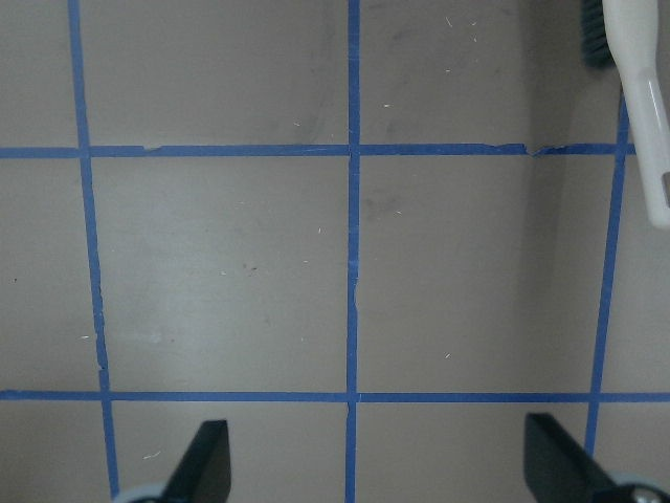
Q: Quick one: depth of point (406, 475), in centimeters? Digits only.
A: 49.4
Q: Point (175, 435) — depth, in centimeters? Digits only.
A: 49.0
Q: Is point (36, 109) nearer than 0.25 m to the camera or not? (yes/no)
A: no
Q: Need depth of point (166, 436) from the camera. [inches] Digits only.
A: 19.3
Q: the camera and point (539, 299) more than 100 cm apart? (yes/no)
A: no
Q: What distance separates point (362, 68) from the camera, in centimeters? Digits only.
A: 42.0
